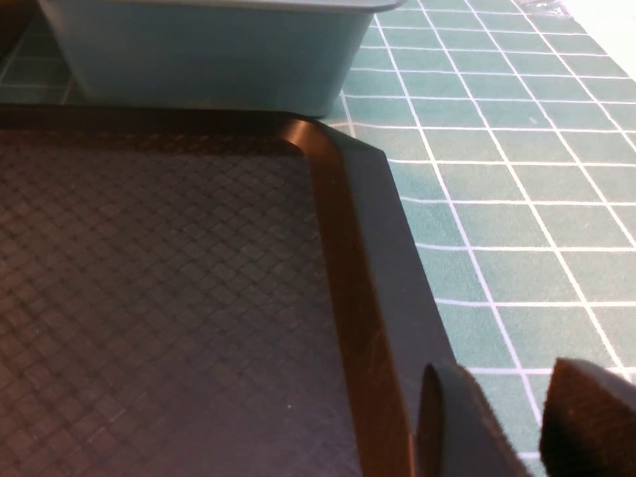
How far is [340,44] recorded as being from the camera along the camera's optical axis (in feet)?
1.17

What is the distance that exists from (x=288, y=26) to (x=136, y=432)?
228 mm

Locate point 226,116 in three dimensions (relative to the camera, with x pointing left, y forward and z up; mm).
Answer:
(57, 377, 77)

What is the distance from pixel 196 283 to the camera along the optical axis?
28.5 centimetres

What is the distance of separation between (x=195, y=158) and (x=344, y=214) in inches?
4.17

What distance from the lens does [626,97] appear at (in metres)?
0.47

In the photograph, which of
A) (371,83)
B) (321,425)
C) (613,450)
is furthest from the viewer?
(371,83)

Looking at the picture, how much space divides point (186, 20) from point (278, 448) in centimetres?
23.1

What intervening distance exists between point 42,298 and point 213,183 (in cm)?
11.4

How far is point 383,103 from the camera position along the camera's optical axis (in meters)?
0.43

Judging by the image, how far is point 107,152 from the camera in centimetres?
35.2

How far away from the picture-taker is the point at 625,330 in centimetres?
29.9

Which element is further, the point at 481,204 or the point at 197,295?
the point at 481,204

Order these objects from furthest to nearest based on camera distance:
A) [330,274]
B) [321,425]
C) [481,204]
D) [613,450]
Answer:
1. [481,204]
2. [330,274]
3. [321,425]
4. [613,450]

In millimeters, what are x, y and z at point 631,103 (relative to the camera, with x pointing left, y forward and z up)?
(-234, 465, 101)

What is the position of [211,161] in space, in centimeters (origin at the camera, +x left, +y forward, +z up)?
(6.4, 35.6, 4.6)

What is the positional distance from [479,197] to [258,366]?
0.597 ft

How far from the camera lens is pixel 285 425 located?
0.777ft

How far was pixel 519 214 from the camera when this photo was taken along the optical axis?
1.171 ft

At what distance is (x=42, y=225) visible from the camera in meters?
0.30

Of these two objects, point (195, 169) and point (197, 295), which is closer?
point (197, 295)

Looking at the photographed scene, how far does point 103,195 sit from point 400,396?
7.75 inches
